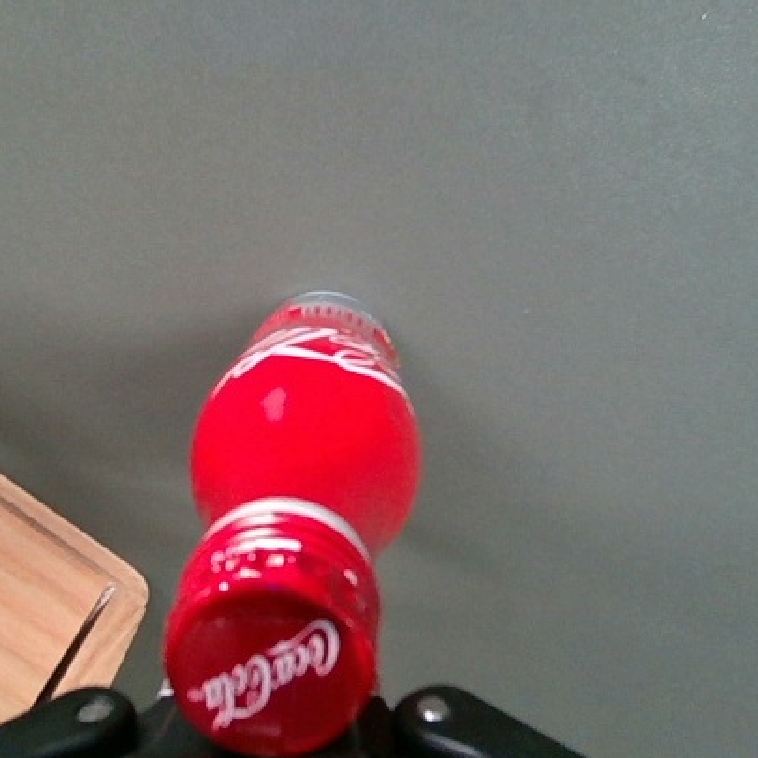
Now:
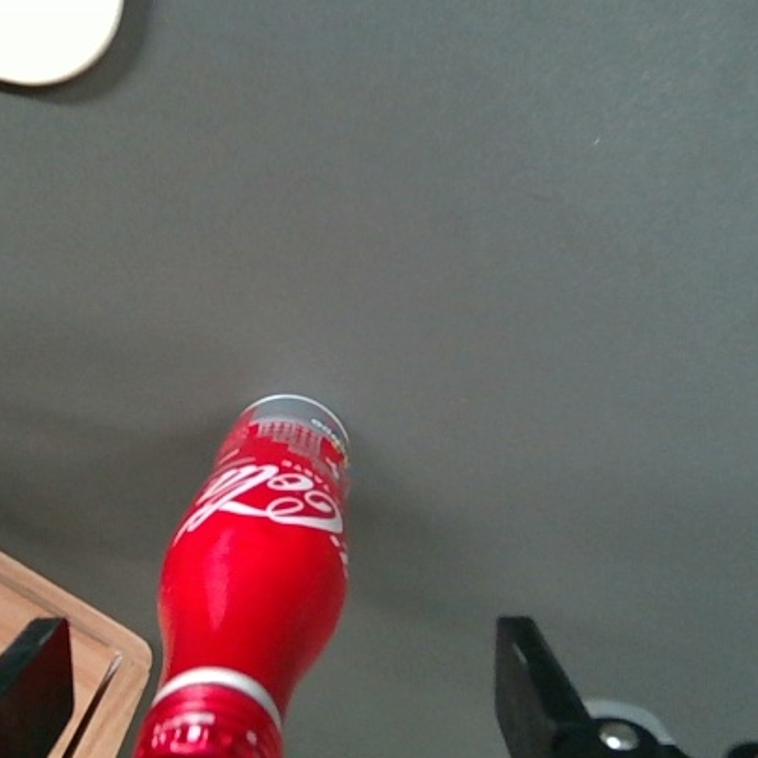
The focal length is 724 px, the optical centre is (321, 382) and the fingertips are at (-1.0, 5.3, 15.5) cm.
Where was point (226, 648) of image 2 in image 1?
[300, 479]
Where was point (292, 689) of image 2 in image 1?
[373, 551]
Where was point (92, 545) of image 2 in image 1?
[89, 458]
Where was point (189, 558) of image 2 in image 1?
[239, 399]
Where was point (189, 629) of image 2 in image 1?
[246, 465]
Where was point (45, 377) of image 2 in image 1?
[48, 255]
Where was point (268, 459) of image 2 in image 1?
[322, 325]
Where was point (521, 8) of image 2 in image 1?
out of view
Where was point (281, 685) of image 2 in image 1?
[370, 537]
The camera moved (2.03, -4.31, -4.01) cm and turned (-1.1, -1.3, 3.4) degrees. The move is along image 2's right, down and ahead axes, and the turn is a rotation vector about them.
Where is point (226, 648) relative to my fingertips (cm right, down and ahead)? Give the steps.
In image 1: (300, 479)
Lens distortion: small
Corrected for the turn = (300, 479) rotated by (1.1, 1.3, -3.4) degrees = (322, 465)
Disparity in y = 465 - 648 = -183 px
Pixels from centre = 465 - 382 = 83 px
Depth = (focal length * move down - pixels from centre * move ahead) / disparity = (724 * (-4.31) - 83 * (-4.01)) / (-183) = (-3120.44 - (-332.83)) / (-183) = -2787.61 / (-183) = 15.2 cm
Right of the camera = (x - centre x) * depth / focal length = (226 - 321) * 15.2 / 724 = -2.0 cm
Down from the camera = (y - centre y) * depth / focal length = (648 - 382) * 15.2 / 724 = 5.6 cm
Offset = (right, down, depth) - fingertips = (-2.0, 5.6, 15.2) - (-1.0, 5.3, 15.5) = (-1.0, 0.3, -0.3) cm
Would the fingertips close on that exact spot? yes
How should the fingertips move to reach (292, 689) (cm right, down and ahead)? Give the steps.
In image 1: (373, 551)
Lens distortion: small
Corrected for the turn = (373, 551) rotated by (1.1, 1.3, -3.4) degrees = (399, 533)
Disparity in y = 533 - 689 = -156 px
Pixels from centre = 533 - 382 = 151 px
Depth = (focal length * move down - pixels from centre * move ahead) / disparity = (724 * (-4.31) - 151 * (-4.01)) / (-156) = (-3120.44 - (-605.51)) / (-156) = -2514.93 / (-156) = 16.1 cm
Right of the camera = (x - centre x) * depth / focal length = (292 - 321) * 16.1 / 724 = -0.6 cm
Down from the camera = (y - centre y) * depth / focal length = (689 - 382) * 16.1 / 724 = 6.8 cm
Offset = (right, down, depth) - fingertips = (-0.6, 6.8, 16.1) - (-1.0, 5.3, 15.5) = (0.4, 1.5, 0.6) cm
Would the fingertips close on that exact spot? maybe
